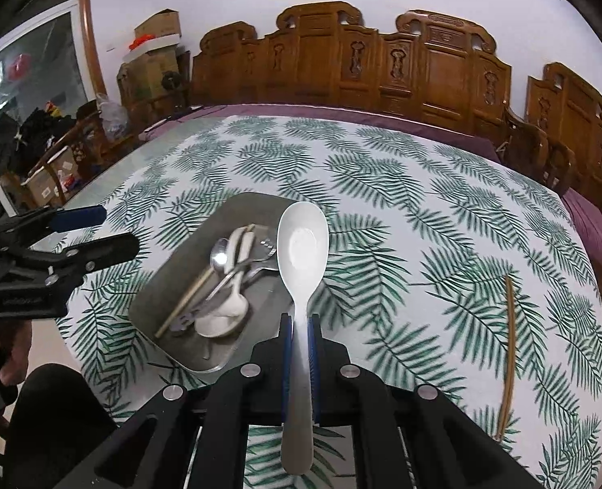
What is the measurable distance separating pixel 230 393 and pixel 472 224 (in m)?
0.398

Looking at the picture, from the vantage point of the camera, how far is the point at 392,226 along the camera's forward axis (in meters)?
0.328

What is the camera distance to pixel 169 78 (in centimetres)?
135.0

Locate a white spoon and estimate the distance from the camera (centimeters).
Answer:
(303, 247), 15.3 centimeters

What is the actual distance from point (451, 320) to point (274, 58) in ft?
5.312

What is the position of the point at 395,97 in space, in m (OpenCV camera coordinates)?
(0.476, -0.755, 1.045)

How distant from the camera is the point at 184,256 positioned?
0.834 ft

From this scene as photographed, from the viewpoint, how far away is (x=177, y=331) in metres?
0.217

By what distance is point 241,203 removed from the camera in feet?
1.025

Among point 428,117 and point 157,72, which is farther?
point 157,72

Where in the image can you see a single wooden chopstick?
(509,352)

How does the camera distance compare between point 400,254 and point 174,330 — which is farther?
point 400,254

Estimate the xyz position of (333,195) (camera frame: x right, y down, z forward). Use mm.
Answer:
(52, -77, 387)

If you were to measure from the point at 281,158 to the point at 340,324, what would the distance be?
1.239 feet

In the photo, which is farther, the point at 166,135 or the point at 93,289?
the point at 166,135

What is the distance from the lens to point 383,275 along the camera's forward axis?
0.891 ft

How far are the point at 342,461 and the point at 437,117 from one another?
133.1 cm

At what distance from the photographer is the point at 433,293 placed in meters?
0.247

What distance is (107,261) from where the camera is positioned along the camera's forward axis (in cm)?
11.4
